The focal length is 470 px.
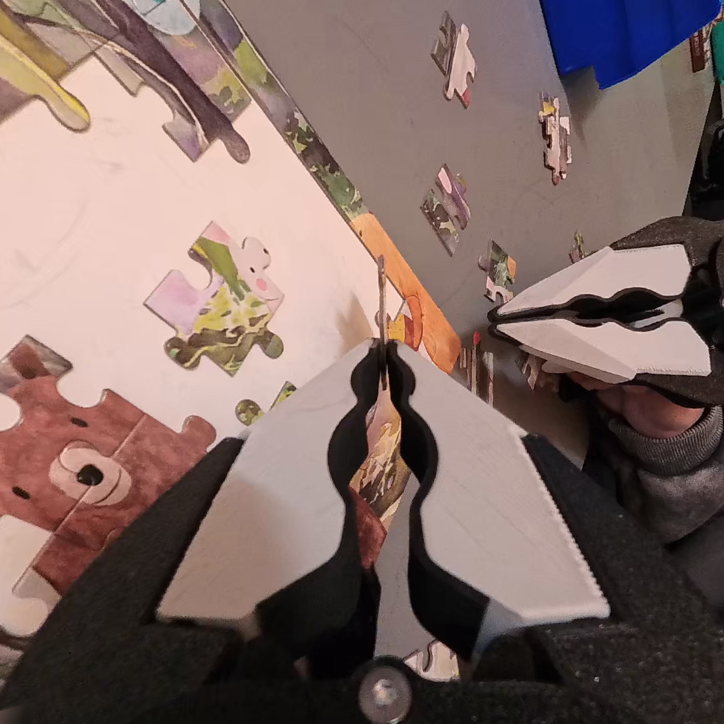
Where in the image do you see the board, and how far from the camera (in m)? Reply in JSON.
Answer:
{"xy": [43, 223], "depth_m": 0.117}

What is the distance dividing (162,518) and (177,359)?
6.6 cm

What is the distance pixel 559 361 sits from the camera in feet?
0.656

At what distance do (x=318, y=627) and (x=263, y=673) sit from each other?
0.016 meters

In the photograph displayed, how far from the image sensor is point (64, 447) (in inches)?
4.55

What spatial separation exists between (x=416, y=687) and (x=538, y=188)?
33.5cm

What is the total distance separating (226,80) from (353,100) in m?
0.059

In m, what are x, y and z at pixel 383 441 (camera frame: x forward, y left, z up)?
(0.195, -0.010, -0.035)

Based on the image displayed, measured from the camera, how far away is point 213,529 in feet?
0.247

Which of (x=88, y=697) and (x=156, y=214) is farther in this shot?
(x=156, y=214)

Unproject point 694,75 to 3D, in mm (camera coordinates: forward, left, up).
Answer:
(859, -613, 518)

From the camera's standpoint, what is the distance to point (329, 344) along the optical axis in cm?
17.8

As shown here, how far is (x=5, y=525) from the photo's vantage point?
0.106m

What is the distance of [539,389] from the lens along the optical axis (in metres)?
0.308

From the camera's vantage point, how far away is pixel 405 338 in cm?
20.9

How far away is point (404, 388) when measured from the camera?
11.8 centimetres
